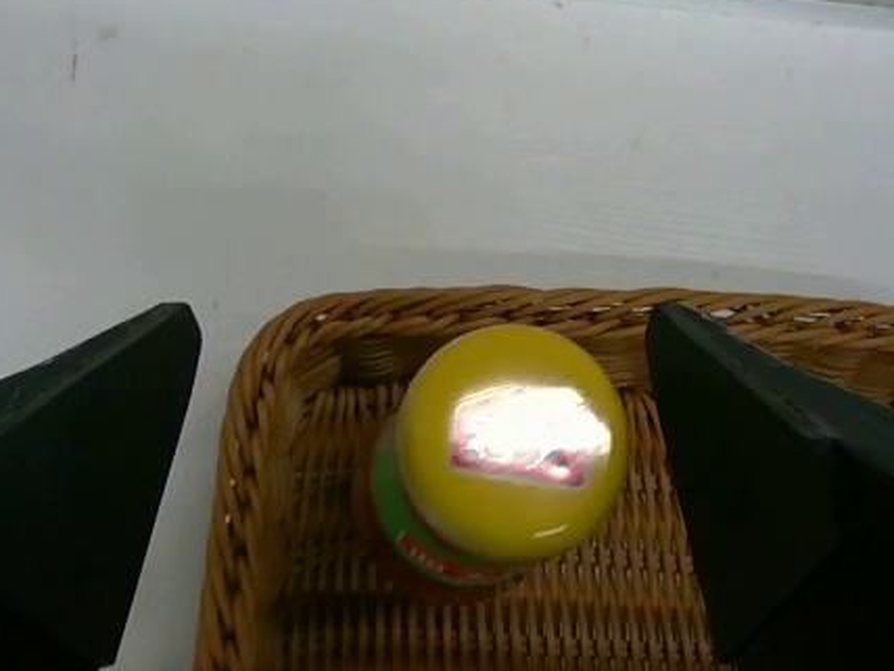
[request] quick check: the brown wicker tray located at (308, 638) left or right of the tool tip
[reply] left
